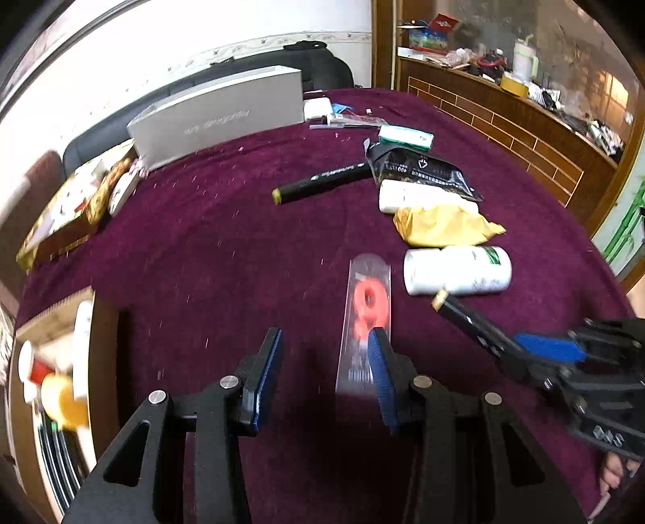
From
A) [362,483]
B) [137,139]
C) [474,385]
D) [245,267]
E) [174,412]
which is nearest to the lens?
[174,412]

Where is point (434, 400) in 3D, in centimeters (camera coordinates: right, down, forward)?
(3.5, 4.1, 6.6)

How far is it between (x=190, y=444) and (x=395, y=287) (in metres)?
0.177

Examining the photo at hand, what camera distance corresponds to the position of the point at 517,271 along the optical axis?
0.576 ft

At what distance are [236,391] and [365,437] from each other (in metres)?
0.086

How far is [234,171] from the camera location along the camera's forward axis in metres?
0.281

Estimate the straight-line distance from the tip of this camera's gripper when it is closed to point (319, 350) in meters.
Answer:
0.023

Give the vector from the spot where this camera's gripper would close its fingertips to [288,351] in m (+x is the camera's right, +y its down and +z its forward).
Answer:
(-0.022, 0.014, 0.018)

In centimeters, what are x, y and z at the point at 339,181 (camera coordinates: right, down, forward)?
(1.6, -9.6, 24.5)

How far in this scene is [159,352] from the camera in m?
0.146

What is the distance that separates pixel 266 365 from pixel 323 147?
299 millimetres

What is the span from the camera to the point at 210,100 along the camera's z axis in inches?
10.75

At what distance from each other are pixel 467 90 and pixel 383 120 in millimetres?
727

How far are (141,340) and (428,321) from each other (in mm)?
217

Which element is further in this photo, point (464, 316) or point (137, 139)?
point (137, 139)

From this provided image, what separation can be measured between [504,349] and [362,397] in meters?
0.097

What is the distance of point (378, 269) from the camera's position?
17.7cm

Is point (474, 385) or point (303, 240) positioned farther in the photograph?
point (303, 240)

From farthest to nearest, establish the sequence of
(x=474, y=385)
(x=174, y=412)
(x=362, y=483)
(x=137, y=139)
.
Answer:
(x=137, y=139) > (x=474, y=385) > (x=362, y=483) > (x=174, y=412)

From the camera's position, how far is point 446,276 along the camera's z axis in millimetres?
142

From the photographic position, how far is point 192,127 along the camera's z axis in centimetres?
29.4

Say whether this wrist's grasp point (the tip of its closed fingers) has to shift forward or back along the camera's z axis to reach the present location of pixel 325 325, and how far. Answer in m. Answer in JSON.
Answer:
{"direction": "forward", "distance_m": 0.028}

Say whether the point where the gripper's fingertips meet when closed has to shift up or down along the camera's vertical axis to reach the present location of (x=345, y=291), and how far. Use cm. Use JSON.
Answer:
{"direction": "up", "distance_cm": 2.2}

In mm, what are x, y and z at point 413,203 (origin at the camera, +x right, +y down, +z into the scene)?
(75, -59, 193)

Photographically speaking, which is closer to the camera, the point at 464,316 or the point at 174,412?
the point at 174,412

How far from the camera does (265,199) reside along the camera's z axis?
0.241m

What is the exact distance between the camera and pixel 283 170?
27.4 cm
